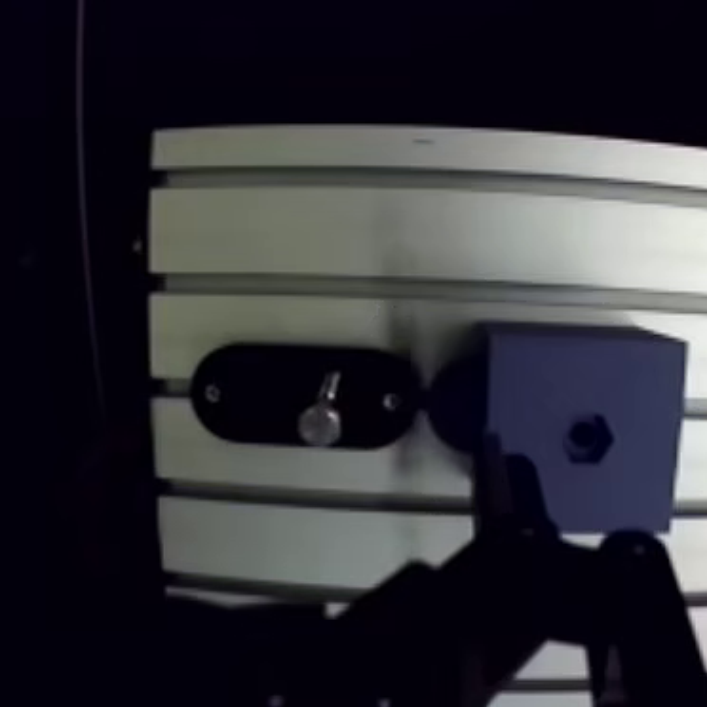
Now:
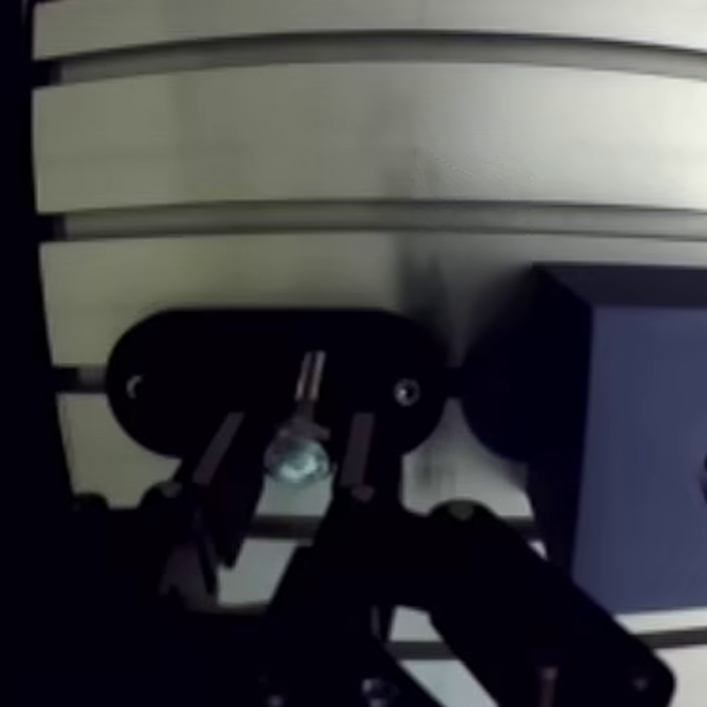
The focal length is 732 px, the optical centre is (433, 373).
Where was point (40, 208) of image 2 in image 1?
[151, 269]
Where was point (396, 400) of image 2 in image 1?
[384, 406]
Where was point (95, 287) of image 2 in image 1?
[186, 325]
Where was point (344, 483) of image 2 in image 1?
[346, 430]
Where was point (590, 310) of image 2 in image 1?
[489, 339]
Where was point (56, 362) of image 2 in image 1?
[153, 374]
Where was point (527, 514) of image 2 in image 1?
[470, 489]
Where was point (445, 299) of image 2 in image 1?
[419, 343]
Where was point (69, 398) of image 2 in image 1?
[160, 400]
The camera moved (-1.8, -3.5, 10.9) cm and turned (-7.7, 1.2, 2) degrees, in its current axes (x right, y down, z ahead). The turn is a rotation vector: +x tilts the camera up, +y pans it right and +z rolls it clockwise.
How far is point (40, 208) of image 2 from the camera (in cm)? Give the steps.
Match in image 1: (151, 269)
Lens distortion: too large to triangulate
Estimated depth ≈ 20.2 cm
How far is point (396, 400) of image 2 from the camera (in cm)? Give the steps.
Match in image 1: (384, 406)
Lens distortion: small
Without the rotation = (384, 406) rotated by (7.7, -1.2, -2) degrees = (368, 309)
Parallax in y = 309 - 400 = -91 px
Pixels from centre = 309 - 373 = -64 px
Depth = (focal length * move down - pixels from centre * move ahead) / parallax = (732 * (-3.5) - (-64) * 10.9) / (-91) = (-2562 - (-697.6)) / (-91) = -1864.4 / (-91) = 20.5 cm
